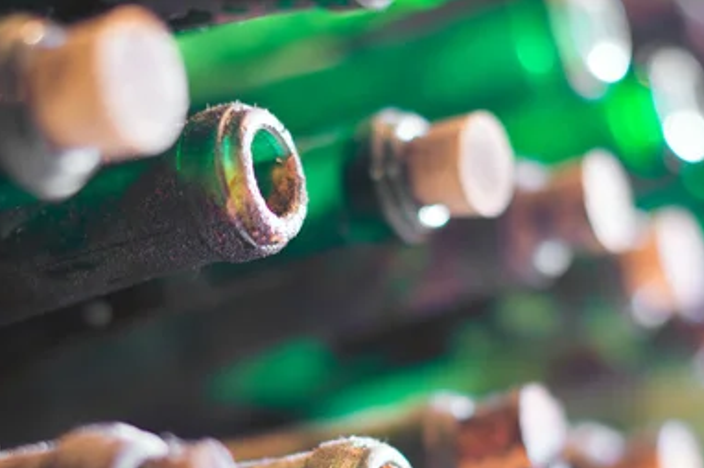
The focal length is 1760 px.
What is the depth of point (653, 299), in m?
0.41
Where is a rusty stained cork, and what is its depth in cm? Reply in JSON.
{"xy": [511, 441], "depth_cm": 32.0}
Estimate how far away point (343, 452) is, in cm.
27.3
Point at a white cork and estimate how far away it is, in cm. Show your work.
Location: (111, 85)
Endpoints: (30, 100), (185, 74)
Size in pixels = sqrt((185 - 30)**2 + (100 - 74)**2) = 157 px
Actual size ~ 2.1 cm
Depth = focal length * actual size / size in pixels = 1760 * 2.1 / 157 = 23.5 cm
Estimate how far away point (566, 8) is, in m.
0.38
